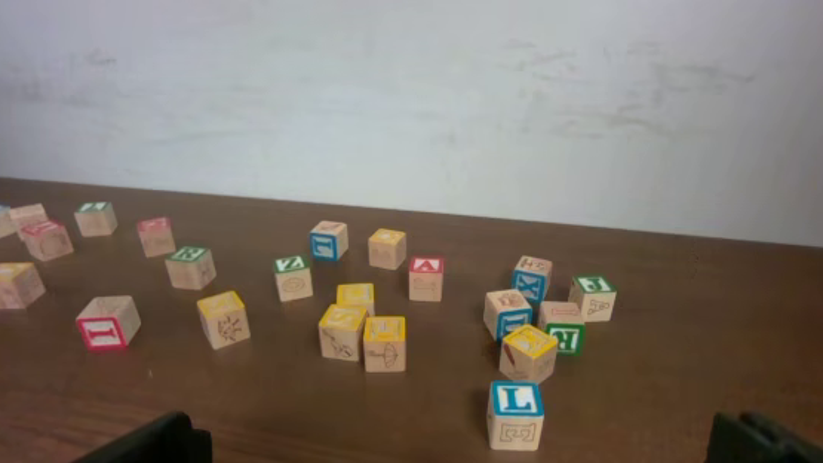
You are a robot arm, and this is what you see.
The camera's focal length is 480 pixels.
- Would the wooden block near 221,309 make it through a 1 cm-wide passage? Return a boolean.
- False
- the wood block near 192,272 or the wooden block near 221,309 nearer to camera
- The wooden block
